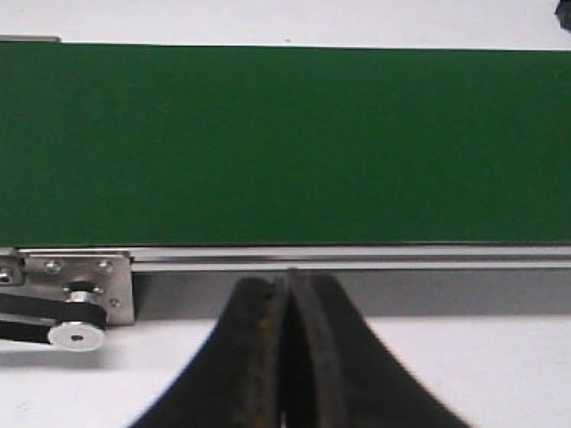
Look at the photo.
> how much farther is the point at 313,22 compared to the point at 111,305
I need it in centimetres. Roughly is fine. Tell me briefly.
Approximately 19 centimetres.
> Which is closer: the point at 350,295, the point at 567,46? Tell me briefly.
The point at 350,295, it seems.
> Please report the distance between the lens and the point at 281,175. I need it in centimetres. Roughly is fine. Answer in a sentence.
It's roughly 39 centimetres from the lens.
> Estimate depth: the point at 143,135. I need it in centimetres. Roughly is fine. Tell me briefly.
Roughly 40 centimetres from the viewpoint.
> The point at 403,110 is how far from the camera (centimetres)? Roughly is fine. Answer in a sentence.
I'd estimate 43 centimetres.
